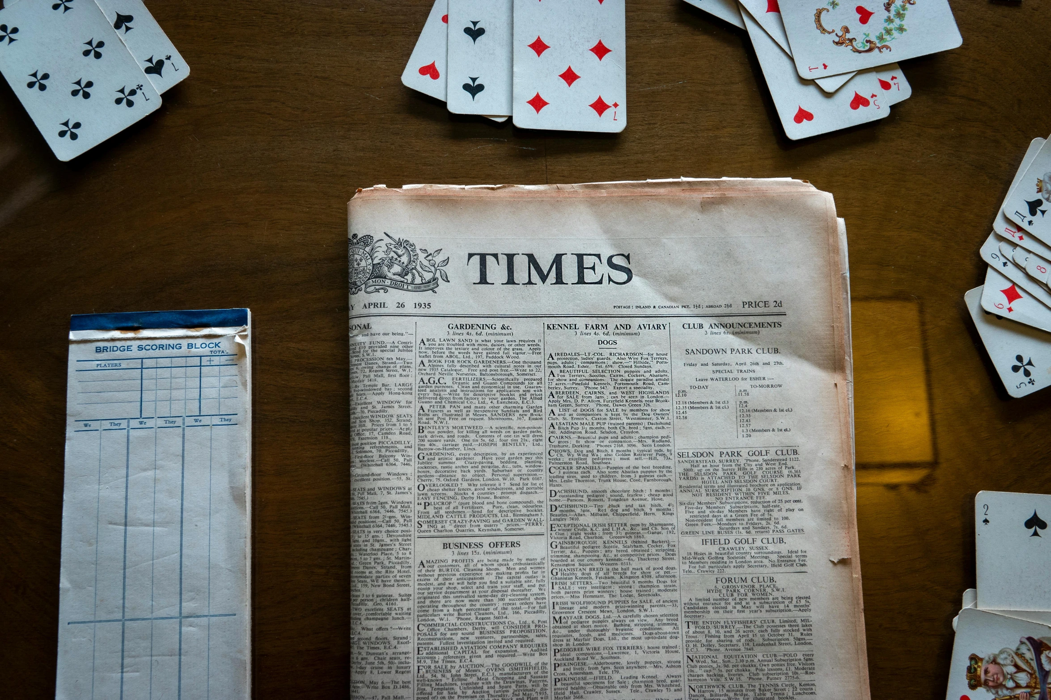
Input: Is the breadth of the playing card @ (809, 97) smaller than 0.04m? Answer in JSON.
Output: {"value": false}
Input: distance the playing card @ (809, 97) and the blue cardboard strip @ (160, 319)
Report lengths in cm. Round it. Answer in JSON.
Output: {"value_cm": 36}
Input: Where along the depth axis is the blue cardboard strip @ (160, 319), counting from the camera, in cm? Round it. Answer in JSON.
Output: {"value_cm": 38}
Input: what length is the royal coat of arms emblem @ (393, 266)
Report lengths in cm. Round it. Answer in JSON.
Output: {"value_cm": 5}
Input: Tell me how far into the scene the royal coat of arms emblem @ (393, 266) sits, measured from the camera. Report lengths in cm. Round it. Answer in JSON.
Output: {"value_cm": 38}
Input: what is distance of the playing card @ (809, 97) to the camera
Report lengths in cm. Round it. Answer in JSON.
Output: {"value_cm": 40}
